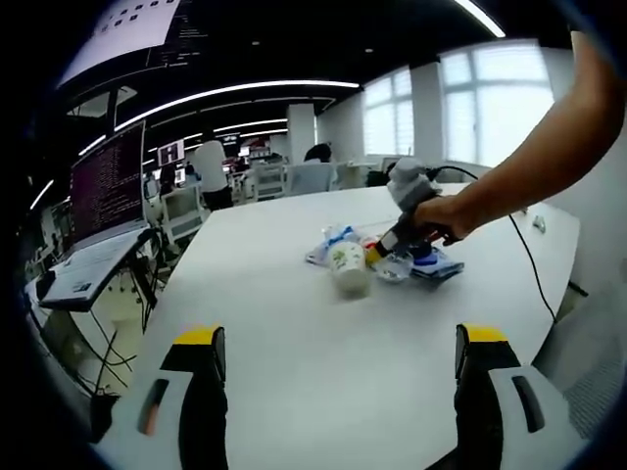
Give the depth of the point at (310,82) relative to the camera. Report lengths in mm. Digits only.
3358
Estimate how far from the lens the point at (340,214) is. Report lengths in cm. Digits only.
75.7
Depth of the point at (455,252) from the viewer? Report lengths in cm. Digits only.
45.4
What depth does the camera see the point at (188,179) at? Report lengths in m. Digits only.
2.663
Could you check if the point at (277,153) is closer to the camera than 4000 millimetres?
No
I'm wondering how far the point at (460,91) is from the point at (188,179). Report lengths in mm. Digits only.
4296
